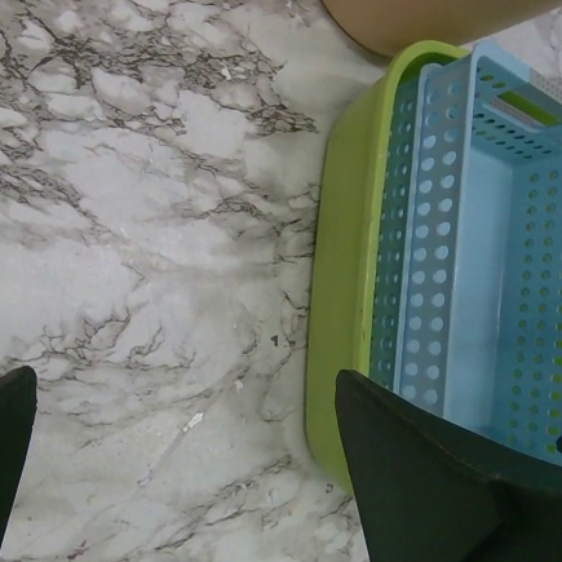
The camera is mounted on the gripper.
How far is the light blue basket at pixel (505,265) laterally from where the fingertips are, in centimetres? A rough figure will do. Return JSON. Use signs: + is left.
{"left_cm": -29}
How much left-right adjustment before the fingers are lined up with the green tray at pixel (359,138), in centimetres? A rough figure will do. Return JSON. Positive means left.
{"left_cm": -11}
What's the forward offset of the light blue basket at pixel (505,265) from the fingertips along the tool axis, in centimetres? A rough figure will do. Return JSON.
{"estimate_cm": 26}
